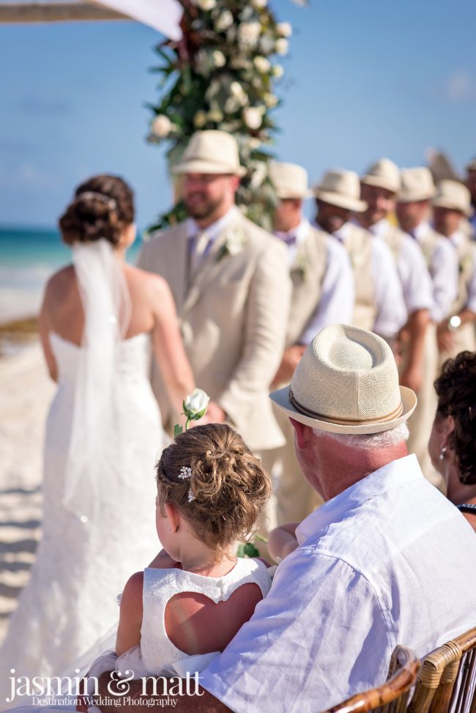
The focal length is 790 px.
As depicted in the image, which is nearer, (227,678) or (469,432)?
(227,678)

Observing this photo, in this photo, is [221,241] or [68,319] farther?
[221,241]

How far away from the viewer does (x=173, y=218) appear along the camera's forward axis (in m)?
5.48

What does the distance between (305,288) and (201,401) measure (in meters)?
3.43

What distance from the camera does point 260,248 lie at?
4547mm

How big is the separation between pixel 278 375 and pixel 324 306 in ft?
2.22

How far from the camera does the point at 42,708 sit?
2031mm

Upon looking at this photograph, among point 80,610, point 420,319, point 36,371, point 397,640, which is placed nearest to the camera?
point 397,640

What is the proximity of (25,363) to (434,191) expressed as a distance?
11.2 metres

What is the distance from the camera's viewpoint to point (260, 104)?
5543 mm

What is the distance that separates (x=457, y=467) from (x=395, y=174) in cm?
545

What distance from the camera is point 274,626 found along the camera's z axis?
166 centimetres

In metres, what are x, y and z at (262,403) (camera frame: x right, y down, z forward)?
(0.14, 0.27, 4.59)

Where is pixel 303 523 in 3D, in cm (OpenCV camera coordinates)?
(16, 42, 197)

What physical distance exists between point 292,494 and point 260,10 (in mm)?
3374

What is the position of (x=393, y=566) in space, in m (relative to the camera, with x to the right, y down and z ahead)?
(0.33, 0.44, 1.67)

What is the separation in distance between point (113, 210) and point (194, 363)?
1.12 metres

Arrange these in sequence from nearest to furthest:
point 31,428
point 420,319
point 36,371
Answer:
point 420,319
point 31,428
point 36,371

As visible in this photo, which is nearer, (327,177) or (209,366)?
(209,366)

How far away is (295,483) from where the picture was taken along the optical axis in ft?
18.8

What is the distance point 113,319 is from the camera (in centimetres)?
387

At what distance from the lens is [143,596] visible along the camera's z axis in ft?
6.37

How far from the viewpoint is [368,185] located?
7.29 metres
